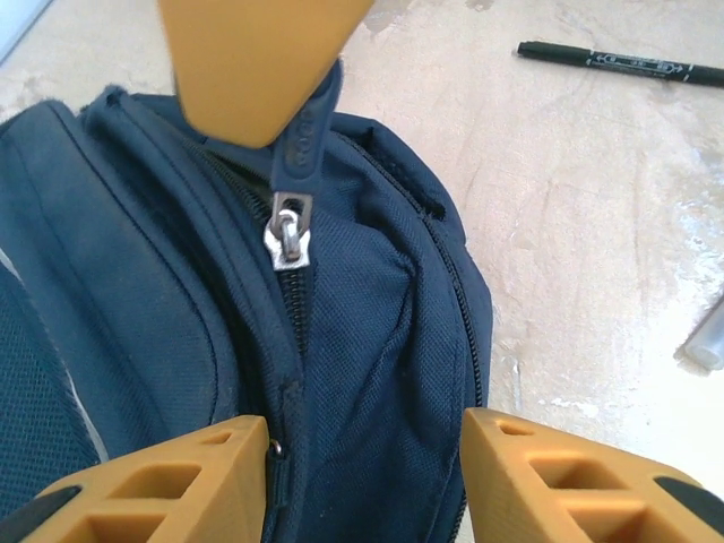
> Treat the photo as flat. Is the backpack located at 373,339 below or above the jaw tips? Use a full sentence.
In the photo, the backpack located at 373,339 is above the jaw tips.
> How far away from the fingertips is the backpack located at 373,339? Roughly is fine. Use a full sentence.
Distance from the claw tips to the backpack located at 373,339 is estimated at 37 mm.
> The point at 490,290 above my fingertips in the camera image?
Yes.
